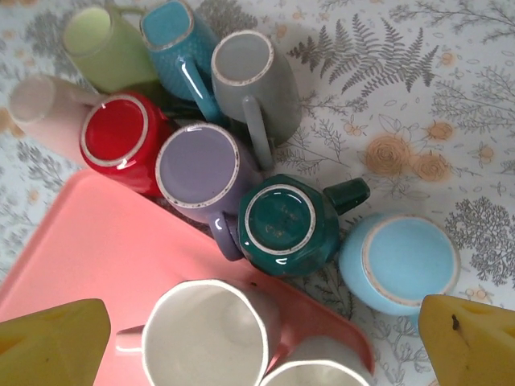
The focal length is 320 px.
Would you say the purple mug at (206,169) sits to the left of the gripper?
Yes

The light blue mug at (399,259) stays put while the cream mug at (49,106) is moved to it. Is that move closer to the camera or farther from the camera?
Closer

What sideways direction in this view does the cream mug at (49,106) need to be moved for it to be in line with the gripper?
Right

Say left or right: where is the gripper relative to the light blue mug at (399,259) in the picture?
Left

In the picture, does the path from the cream mug at (49,106) to the light blue mug at (399,259) go down or up?
Down

